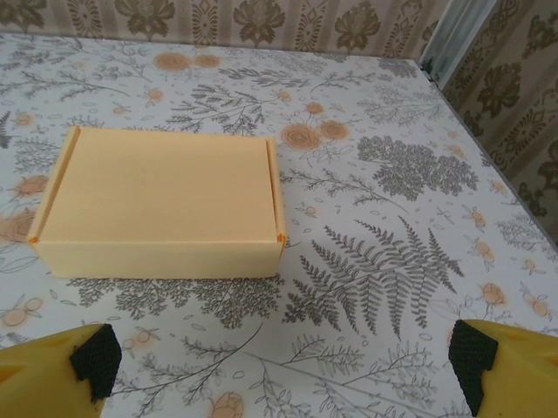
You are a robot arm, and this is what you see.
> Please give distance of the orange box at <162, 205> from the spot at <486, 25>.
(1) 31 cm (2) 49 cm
2
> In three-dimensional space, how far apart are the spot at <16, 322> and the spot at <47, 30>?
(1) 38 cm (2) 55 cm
1
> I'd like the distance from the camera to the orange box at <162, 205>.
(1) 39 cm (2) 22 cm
2
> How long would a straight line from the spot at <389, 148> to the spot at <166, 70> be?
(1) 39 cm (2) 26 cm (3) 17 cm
2
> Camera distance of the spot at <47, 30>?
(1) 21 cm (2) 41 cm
2
